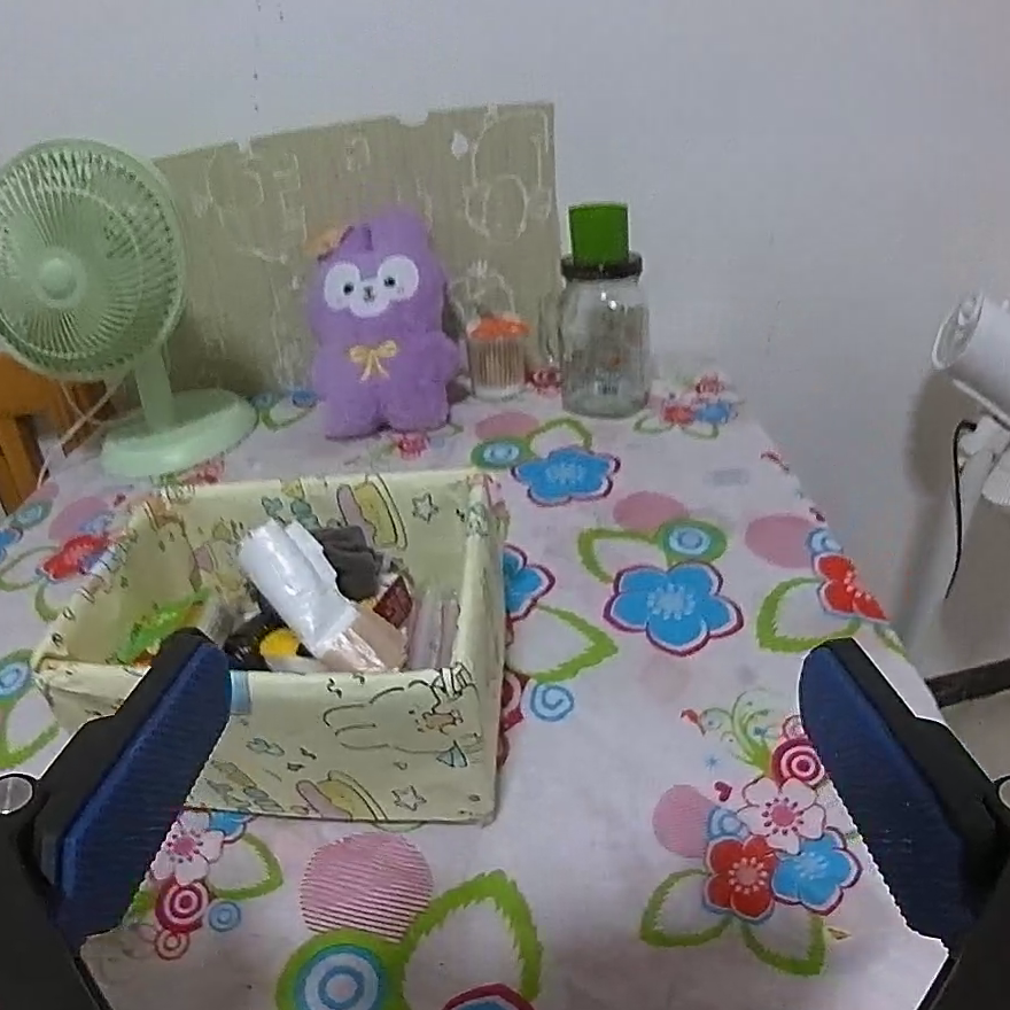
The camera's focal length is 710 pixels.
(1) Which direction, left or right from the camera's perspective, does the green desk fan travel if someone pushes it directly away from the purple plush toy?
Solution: Left
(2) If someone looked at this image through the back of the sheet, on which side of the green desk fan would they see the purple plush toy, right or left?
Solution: Left
